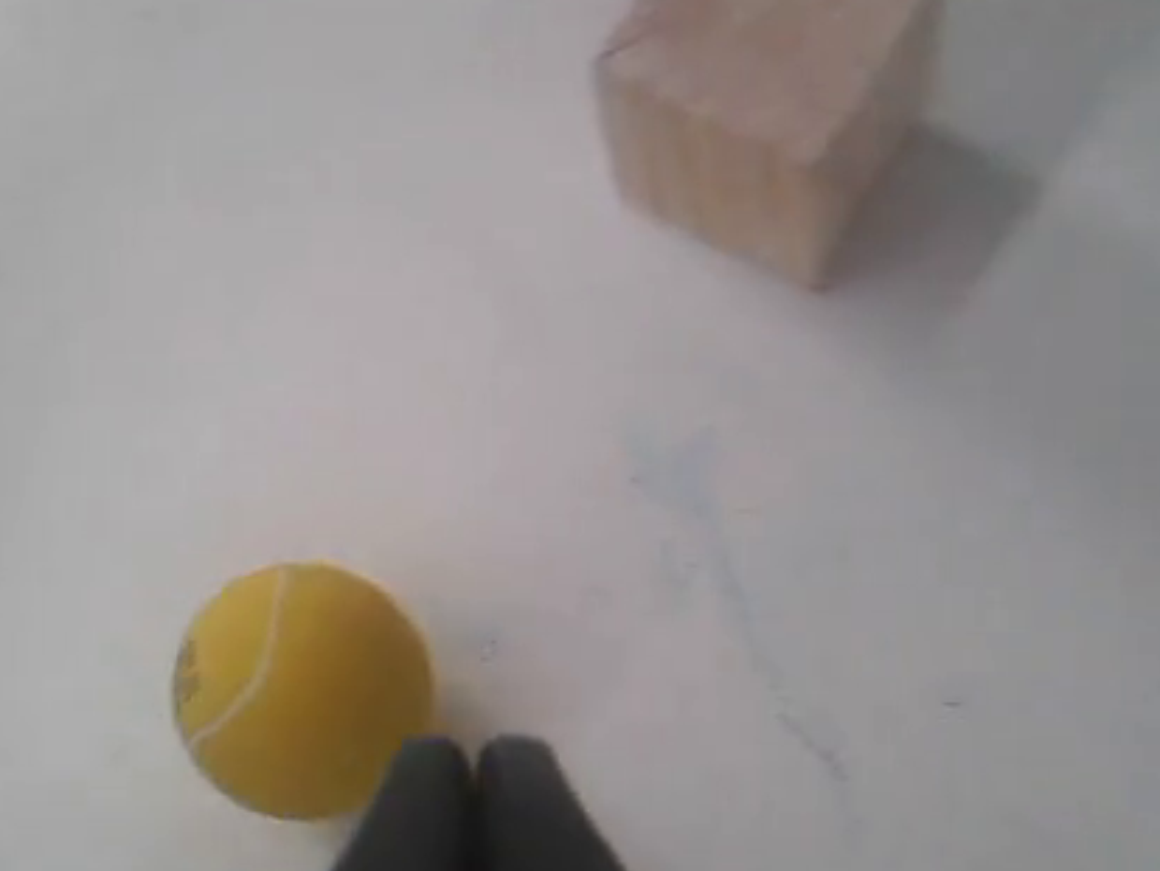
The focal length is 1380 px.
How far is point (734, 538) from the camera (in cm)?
35.6
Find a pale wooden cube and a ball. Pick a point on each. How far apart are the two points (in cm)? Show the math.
Pale wooden cube: at (770, 88), depth ≈ 32.9 cm
Ball: at (301, 692), depth ≈ 29.5 cm
Offset across the image ≈ 17.6 cm
Depth offset = 32.9 - 29.5 = 3.4 cm
Total distance = sqrt(offset across the image^2 + depth offset^2) = sqrt(17.6^2 + 3.4^2) = 17.9 cm
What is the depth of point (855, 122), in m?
0.328
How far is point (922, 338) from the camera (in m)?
0.369
